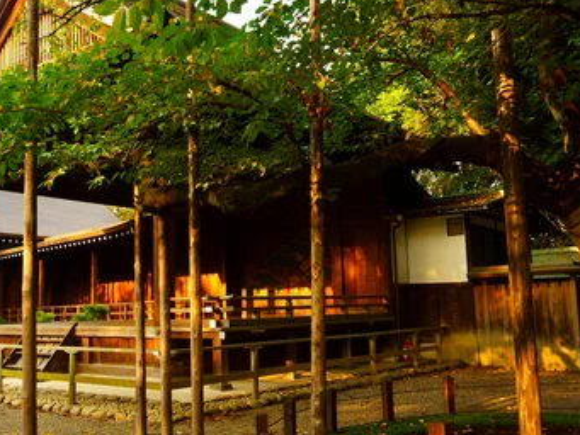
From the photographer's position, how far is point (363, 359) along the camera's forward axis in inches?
480

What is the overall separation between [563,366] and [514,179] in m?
11.3

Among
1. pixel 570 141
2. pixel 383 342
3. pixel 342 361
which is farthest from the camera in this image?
pixel 383 342

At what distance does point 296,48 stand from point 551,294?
11683 millimetres

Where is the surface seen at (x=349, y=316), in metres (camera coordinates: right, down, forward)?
(1.36, 2.32, 13.68)

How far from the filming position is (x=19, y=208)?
28130mm

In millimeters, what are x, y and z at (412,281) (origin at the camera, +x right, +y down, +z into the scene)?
(3195, 1685, 15604)

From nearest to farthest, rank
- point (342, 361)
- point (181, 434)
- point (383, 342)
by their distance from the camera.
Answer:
1. point (181, 434)
2. point (342, 361)
3. point (383, 342)

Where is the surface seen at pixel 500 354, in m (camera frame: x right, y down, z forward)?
(4.95, 3.24, 14.14)

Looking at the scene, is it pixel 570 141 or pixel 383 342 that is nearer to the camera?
pixel 570 141

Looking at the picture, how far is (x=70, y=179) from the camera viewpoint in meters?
9.67

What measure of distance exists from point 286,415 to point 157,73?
12.8 ft

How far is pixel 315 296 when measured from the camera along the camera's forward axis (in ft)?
16.3

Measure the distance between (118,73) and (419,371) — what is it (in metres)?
10.7

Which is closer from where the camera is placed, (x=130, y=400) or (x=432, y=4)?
(x=432, y=4)

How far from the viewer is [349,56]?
4.99 meters

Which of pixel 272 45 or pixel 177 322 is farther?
pixel 177 322

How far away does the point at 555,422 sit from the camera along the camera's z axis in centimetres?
765

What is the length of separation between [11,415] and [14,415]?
0.17 ft

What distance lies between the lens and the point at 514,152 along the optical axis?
4096 mm

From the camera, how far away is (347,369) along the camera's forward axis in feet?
43.4

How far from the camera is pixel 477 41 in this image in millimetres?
6234

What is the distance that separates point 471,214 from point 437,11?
10950 millimetres
